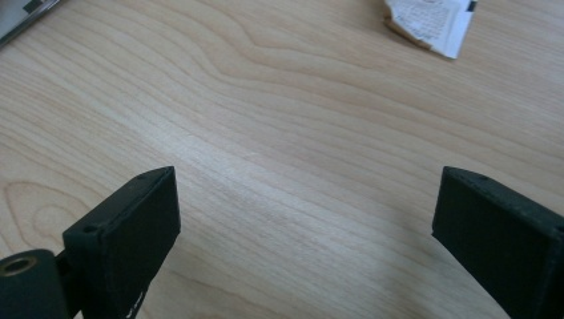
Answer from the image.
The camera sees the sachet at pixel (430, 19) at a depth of 149 mm.
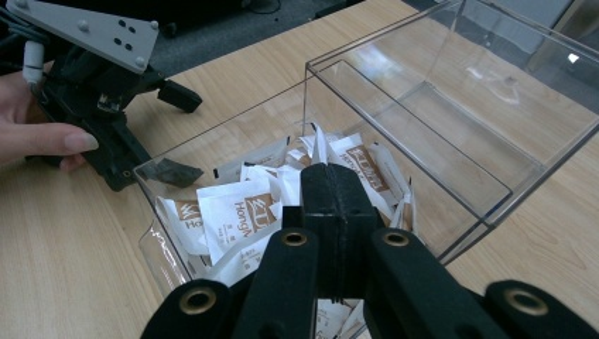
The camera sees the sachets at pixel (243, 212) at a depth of 202 mm.
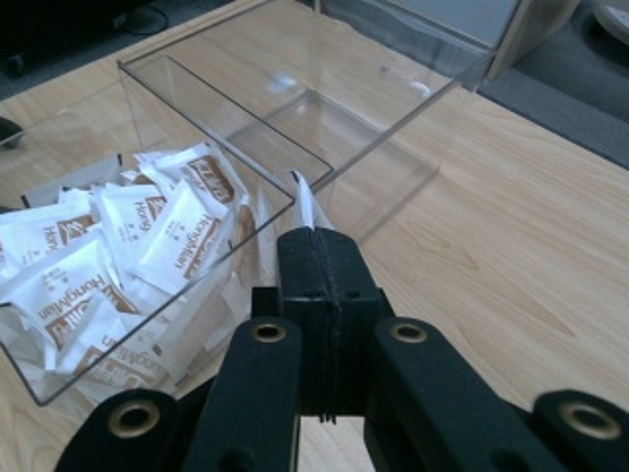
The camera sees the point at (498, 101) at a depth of 1399 mm.
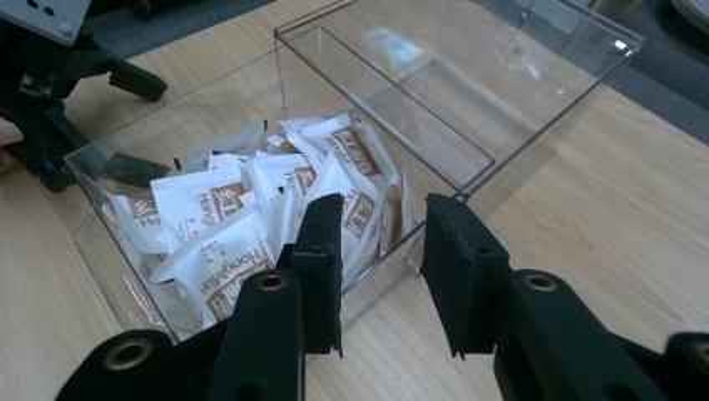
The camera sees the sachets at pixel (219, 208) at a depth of 208 mm.
